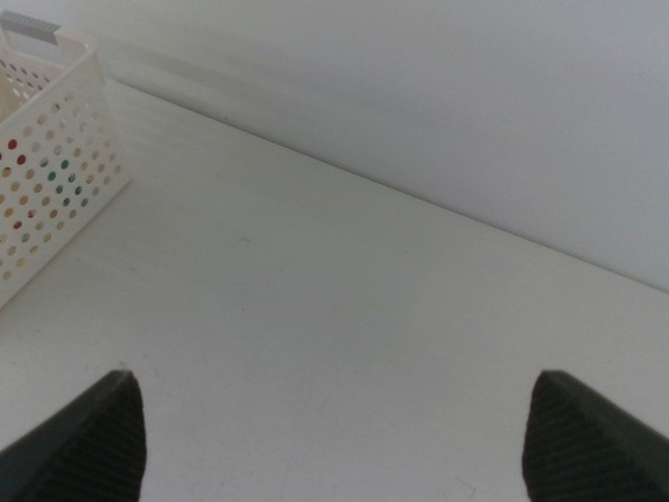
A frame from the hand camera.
| distance camera to pixel (495, 389) | 17.4 inches |
| pixel (200, 28) compared to pixel (85, 339), nearer | Pixel (85, 339) |
| line length pixel (495, 389) to pixel (378, 169) | 8.8 inches |
